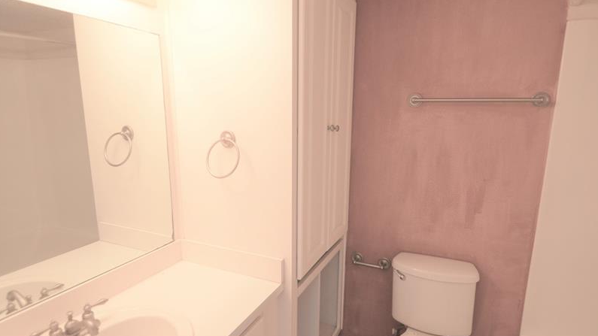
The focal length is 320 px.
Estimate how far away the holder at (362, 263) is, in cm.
198.2
